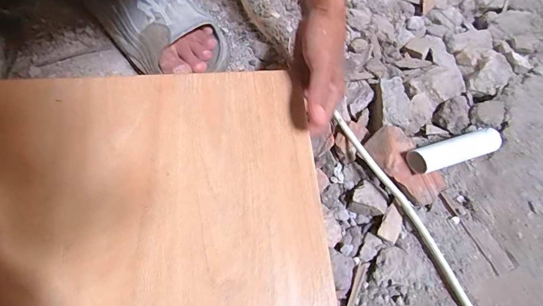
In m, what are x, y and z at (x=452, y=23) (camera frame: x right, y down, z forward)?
(0.304, -0.216, 0.564)

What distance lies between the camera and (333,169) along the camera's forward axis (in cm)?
44.7

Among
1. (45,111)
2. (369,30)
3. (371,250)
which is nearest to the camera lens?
(45,111)

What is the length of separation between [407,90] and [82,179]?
1.387 feet

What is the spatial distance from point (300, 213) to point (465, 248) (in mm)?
217

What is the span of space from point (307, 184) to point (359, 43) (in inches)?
11.67

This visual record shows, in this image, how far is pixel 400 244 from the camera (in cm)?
39.4

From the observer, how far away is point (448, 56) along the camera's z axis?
520 mm

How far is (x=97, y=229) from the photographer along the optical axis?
30.4cm

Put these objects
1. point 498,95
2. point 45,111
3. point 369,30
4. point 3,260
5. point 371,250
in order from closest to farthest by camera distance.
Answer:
point 3,260, point 45,111, point 371,250, point 498,95, point 369,30

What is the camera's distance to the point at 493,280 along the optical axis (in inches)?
14.65

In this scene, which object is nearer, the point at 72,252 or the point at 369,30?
the point at 72,252

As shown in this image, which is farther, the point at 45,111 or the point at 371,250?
the point at 371,250

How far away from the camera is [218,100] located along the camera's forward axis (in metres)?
0.374

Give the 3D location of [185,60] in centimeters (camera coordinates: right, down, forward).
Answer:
(-11.4, -12.2, 46.2)

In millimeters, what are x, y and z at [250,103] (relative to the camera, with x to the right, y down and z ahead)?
(-23, -54, 377)

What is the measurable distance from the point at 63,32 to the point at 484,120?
0.618m

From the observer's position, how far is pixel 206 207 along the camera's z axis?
0.321 meters

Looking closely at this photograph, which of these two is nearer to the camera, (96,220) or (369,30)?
(96,220)

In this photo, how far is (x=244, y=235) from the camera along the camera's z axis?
0.311 m

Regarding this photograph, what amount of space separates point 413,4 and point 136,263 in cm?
56.2

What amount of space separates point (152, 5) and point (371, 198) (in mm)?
368

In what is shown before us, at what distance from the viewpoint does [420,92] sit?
18.67 inches
